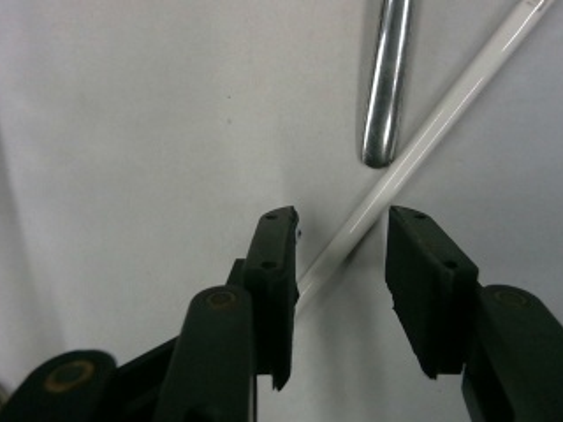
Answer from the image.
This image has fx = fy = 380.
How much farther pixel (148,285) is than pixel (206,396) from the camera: 80 millimeters.
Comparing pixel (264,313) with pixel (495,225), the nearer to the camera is pixel (264,313).
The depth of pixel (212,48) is 116 millimeters.
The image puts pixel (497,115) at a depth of 105 millimeters.
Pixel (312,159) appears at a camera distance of 115 millimeters.
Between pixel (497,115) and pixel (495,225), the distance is 32 millimeters.
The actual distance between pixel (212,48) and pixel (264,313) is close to 83 millimeters.
